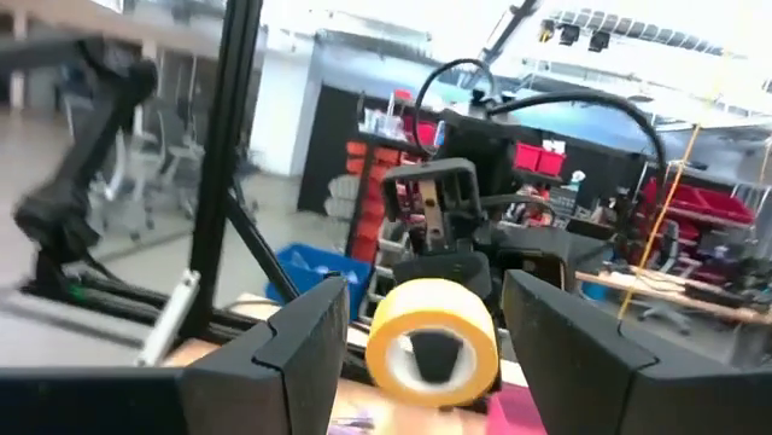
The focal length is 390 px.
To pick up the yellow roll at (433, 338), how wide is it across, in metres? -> 0.059 m
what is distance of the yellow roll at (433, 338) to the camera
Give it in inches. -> 7.7 in
